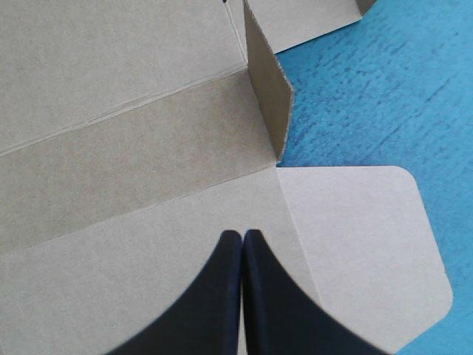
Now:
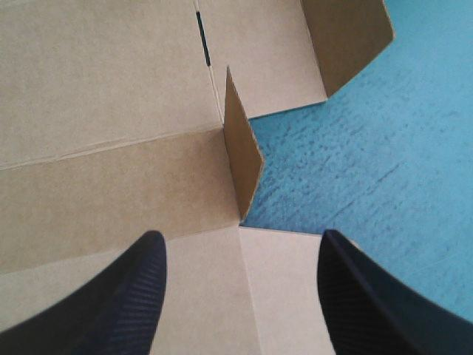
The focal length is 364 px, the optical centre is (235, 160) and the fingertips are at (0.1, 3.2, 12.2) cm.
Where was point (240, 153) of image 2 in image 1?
[268, 89]
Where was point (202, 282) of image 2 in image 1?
[245, 225]
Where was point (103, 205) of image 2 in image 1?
[137, 163]
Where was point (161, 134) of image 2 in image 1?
[184, 85]
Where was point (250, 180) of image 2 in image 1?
[282, 117]
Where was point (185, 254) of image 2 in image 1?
[225, 199]
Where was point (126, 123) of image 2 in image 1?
[147, 78]
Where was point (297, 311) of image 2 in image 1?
[347, 243]
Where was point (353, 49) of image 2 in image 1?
out of view
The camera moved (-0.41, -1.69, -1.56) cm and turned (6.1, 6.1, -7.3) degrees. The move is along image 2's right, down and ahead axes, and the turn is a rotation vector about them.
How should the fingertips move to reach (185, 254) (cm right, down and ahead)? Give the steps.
Same point in image 1: (225, 199)
Lens distortion: small, but the shift is too small to rely on once the turn is undone
Depth by eye: about 31.7 cm
Right of the camera = (x - centre x) * depth / focal length = (185 - 235) * 31.7 / 364 = -4.4 cm
Down from the camera = (y - centre y) * depth / focal length = (254 - 160) * 31.7 / 364 = 8.2 cm
From the fingertips = (right, down, depth) - fingertips = (-4.4, 8.2, 31.7) - (0.1, 3.2, 12.2) = (-4.5, 5.0, 19.5) cm
Between the fingers? no
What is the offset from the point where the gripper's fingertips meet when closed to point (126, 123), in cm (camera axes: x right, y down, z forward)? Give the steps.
Same point in image 1: (147, 78)
Lens distortion: small
Corrected for the turn = (147, 78) rotated by (-6.1, -6.1, 7.3) degrees = (116, 103)
Parallax in y = 103 - 123 = -20 px
Pixels from centre = 103 - 160 = -57 px
Depth = (focal length * move down - pixels from centre * move ahead) / parallax = (364 * (-1.69) - (-57) * (-1.56)) / (-20) = (-615.16 - 88.92) / (-20) = -704.08 / (-20) = 35.2 cm
Right of the camera = (x - centre x) * depth / focal length = (126 - 235) * 35.2 / 364 = -10.5 cm
Down from the camera = (y - centre y) * depth / focal length = (123 - 160) * 35.2 / 364 = -3.6 cm
From the fingertips = (right, down, depth) - fingertips = (-10.5, -3.6, 35.2) - (0.1, 3.2, 12.2) = (-10.6, -6.8, 23.0) cm
Between the fingers? no
